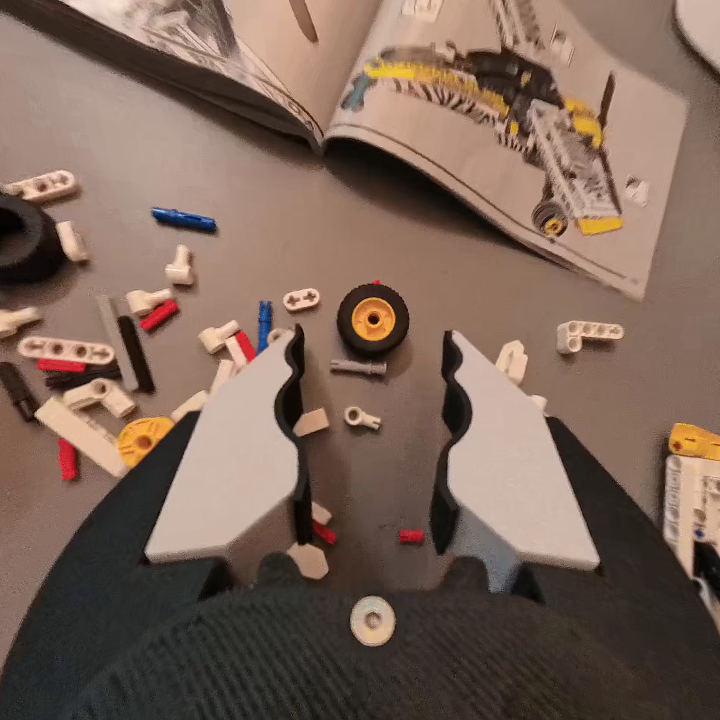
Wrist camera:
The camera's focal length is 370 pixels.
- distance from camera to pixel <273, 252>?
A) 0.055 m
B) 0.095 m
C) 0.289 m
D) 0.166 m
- D) 0.166 m
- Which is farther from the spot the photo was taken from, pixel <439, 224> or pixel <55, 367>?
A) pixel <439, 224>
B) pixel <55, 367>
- A) pixel <439, 224>
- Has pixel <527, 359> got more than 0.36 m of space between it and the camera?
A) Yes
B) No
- B) No
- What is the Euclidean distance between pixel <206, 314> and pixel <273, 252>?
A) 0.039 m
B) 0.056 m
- A) 0.039 m
